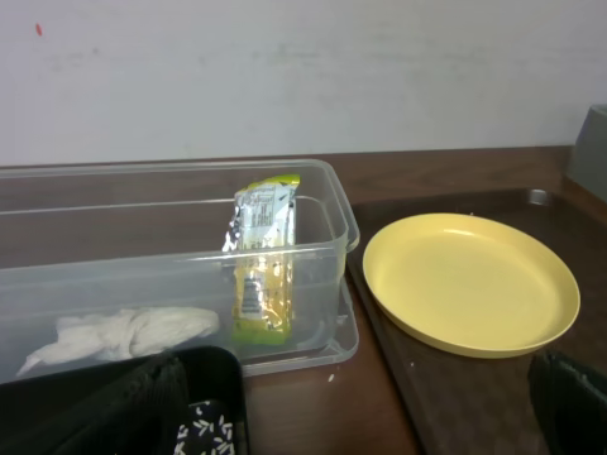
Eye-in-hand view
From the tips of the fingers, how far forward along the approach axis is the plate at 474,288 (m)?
0.234 m.
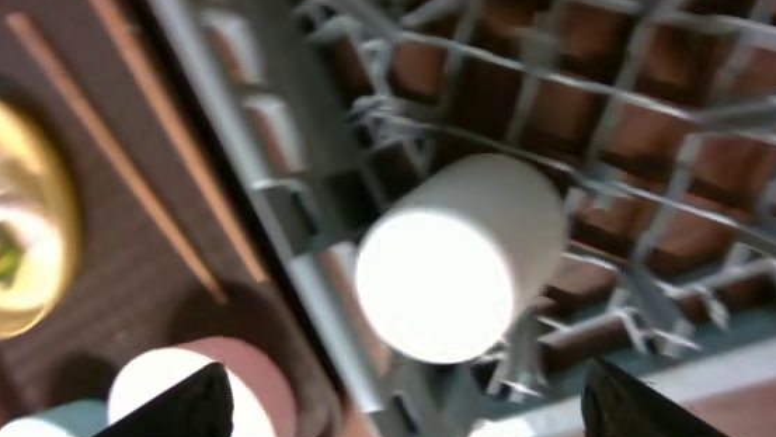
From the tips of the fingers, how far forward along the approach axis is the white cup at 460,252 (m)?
0.056 m.
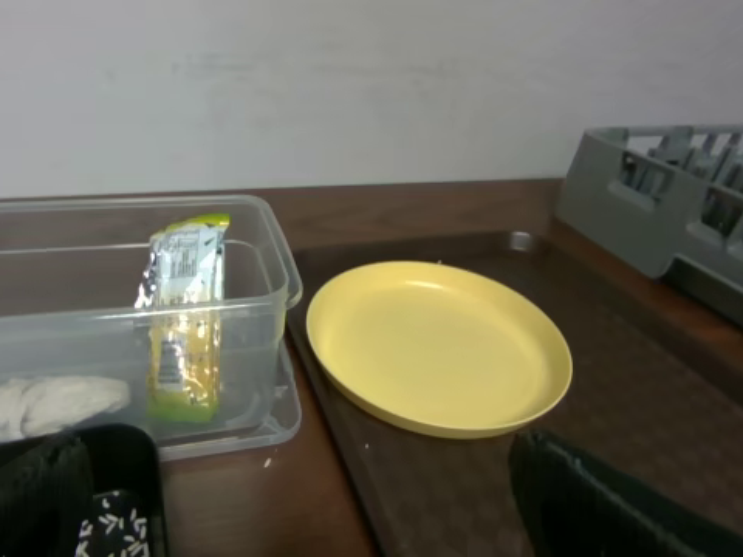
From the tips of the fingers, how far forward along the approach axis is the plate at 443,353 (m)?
0.234 m.
